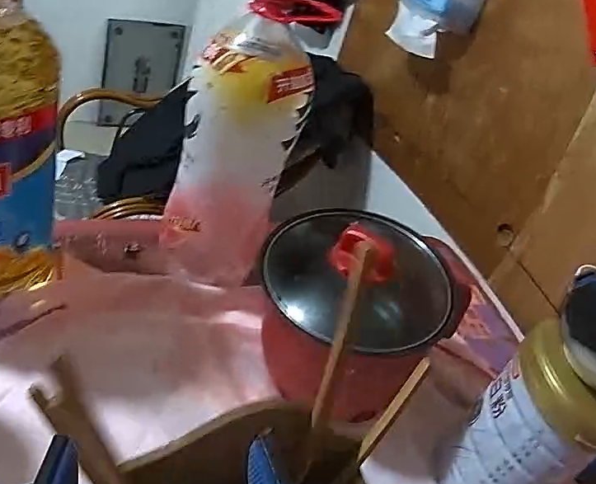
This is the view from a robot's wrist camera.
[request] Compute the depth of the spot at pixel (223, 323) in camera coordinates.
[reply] 48.5 cm
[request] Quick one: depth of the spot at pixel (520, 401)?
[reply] 37.6 cm
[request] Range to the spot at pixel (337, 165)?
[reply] 112.2 cm
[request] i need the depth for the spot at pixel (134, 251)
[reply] 54.6 cm
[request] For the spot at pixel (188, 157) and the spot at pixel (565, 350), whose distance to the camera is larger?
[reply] the spot at pixel (188, 157)
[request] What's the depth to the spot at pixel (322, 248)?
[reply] 42.8 cm
